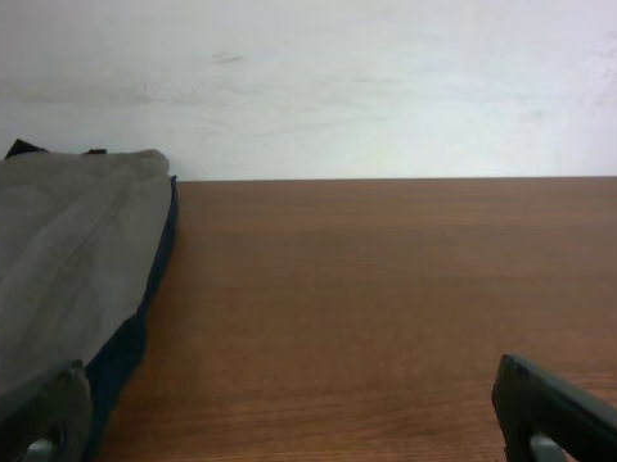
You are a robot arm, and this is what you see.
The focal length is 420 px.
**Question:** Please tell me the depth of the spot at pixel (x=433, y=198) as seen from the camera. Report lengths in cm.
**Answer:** Close to 59 centimeters.

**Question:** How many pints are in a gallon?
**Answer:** Eight pints.

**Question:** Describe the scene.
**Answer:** A brown wooden surface fills most of the view, with a pale wall behind it. A grey fabric item with a dark blue edge lies on the left. Dark gripper fingers show at the two lower corners.

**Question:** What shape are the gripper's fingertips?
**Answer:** They look blocky and angular, narrowing towards their ends.

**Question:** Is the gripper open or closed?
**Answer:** It's open.

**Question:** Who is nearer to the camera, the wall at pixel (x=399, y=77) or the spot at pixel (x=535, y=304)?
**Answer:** The spot at pixel (x=535, y=304) sits closer.

